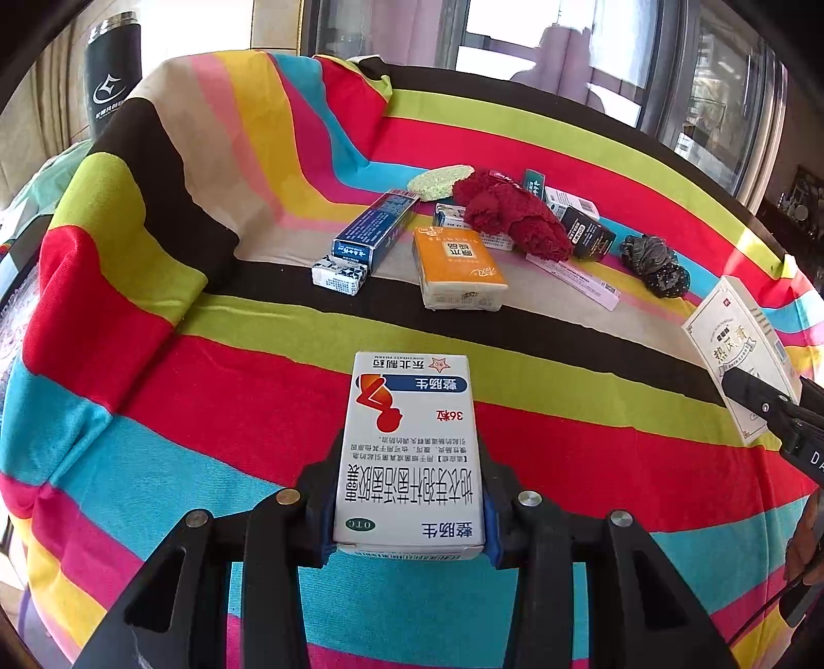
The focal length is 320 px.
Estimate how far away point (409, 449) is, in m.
0.089
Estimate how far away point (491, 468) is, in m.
0.090
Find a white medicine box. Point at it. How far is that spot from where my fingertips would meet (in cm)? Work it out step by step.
Where the fingertips would meet: at (407, 438), depth ≈ 13.1 cm
White medicine box: at (409, 442), depth ≈ 9.1 cm
Ahead = object depth − fingertip depth = 9.1 − 13.1 = -4.0 cm
Right of the fingertips ≈ 0.1 cm
Down from the fingertips ≈ -0.9 cm
Straight-line distance = √(ahead² + right² + down²) = √((-4.0)² + 0.1² + (-0.9)²) = 4.1 cm
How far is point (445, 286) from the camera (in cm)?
18.6
